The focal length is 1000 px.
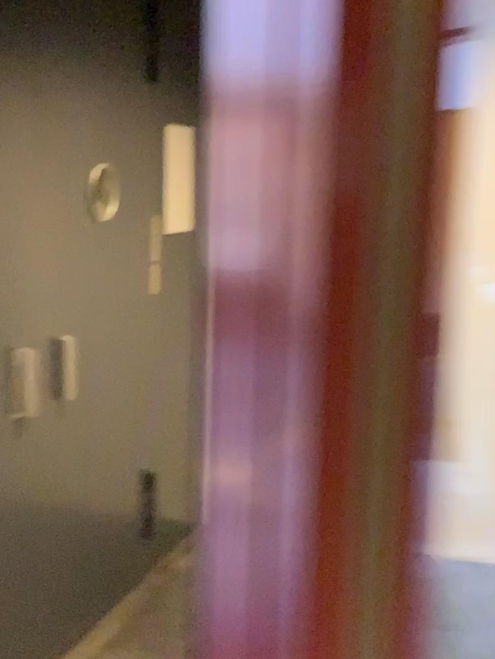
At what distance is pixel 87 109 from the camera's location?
131 inches

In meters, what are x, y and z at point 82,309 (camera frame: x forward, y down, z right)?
(3.40, -0.07, -0.56)

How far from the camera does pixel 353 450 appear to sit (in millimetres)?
307

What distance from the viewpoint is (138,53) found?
3.68 m

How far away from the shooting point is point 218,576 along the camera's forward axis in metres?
0.32

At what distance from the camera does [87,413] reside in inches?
138

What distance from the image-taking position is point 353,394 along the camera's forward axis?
303 millimetres

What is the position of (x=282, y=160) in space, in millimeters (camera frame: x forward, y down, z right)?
(284, -47, 10)

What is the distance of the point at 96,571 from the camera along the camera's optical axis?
364 cm

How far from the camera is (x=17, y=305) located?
2953 mm

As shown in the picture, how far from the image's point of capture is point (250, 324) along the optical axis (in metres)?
0.29

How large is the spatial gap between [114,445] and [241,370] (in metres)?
3.52

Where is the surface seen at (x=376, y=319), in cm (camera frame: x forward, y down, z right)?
(30, 0, 4)
